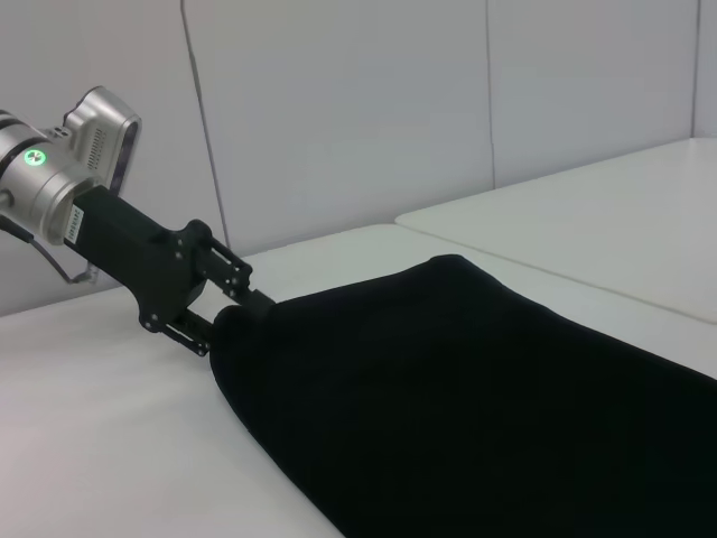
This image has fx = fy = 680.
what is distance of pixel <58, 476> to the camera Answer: Estimated at 38.7 centimeters.
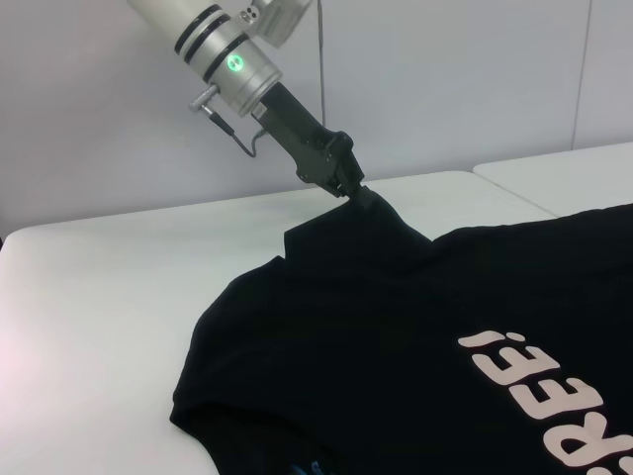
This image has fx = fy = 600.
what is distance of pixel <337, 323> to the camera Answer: Estimated at 46.9 centimeters.
